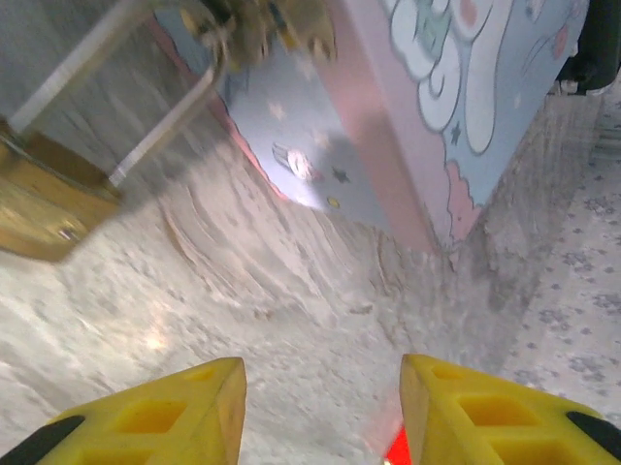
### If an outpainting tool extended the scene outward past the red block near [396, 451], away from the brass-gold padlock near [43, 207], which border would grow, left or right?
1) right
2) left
1

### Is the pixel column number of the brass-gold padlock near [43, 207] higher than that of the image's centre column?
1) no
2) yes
1

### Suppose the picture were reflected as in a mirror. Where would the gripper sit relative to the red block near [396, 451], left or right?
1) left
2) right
2

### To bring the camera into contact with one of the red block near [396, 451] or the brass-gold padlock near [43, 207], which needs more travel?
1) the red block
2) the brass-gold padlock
1

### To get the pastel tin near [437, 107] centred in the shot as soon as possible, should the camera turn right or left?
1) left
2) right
2

